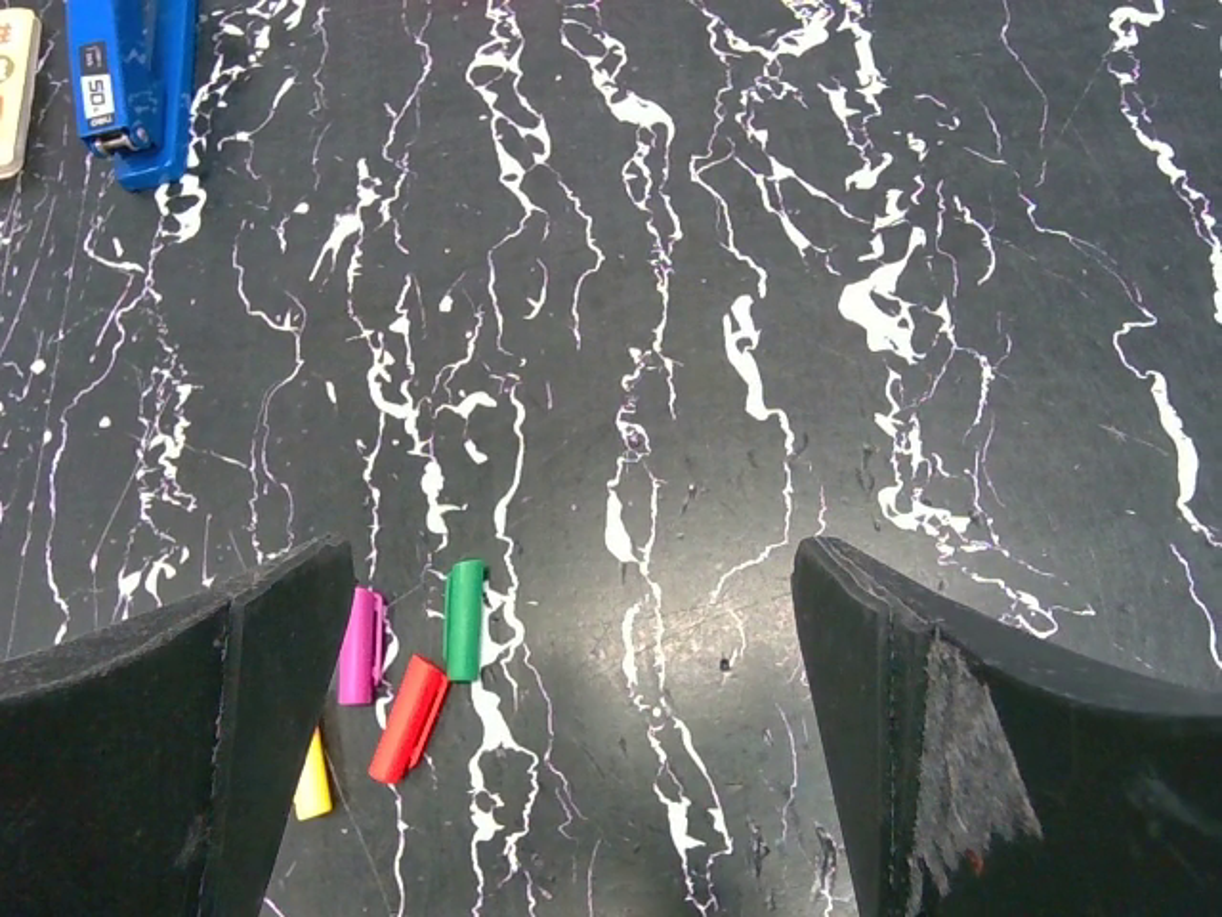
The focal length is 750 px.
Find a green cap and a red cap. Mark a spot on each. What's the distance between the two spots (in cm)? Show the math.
Green cap: at (464, 583), depth ~ 26.5 cm
Red cap: at (422, 692), depth ~ 25.7 cm
Offset in the image plane ~ 3.8 cm
Depth offset = 26.5 - 25.7 = 0.8 cm
Total distance = sqrt(offset in the image plane**2 + depth offset**2) = sqrt(3.8**2 + 0.8**2) = 3.9 cm
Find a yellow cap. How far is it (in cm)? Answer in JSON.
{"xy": [312, 801], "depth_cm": 25.3}
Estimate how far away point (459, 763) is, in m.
0.257
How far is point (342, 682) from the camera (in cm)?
26.2
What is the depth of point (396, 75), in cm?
35.6
